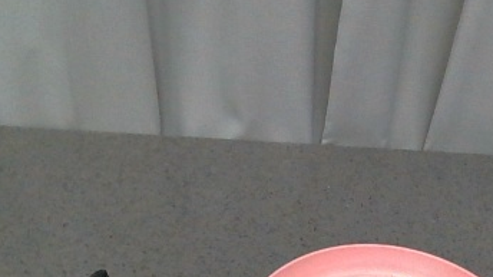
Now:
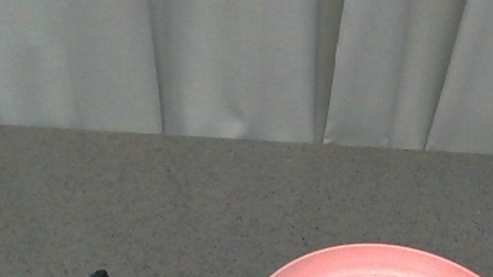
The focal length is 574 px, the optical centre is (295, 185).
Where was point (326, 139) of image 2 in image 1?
[324, 140]
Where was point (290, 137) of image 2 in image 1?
[288, 137]
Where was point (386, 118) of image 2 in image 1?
[384, 118]
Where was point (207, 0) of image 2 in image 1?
[205, 1]
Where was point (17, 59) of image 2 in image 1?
[16, 60]
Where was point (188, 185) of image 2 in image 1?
[186, 186]
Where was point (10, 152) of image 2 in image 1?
[9, 153]
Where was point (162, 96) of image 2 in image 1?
[160, 97]
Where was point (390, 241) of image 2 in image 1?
[388, 242]
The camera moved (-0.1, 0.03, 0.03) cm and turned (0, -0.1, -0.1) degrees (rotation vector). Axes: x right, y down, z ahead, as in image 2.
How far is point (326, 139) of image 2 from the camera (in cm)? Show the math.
Match in image 1: (324, 140)
Lens distortion: small
With the camera's turn undone = (324, 140) rotated by (0, 0.1, 0.1) degrees = (325, 140)
Parallax in x = 325 - 326 = -1 px, too small to triangulate
Estimated depth ≈ 70.1 cm
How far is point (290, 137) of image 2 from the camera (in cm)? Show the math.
Match in image 1: (288, 137)
Lens distortion: small
With the camera's turn undone = (288, 137) rotated by (0, 0.1, 0.1) degrees = (289, 137)
Parallax in x = 289 - 290 = -1 px, too small to triangulate
Estimated depth ≈ 70.4 cm
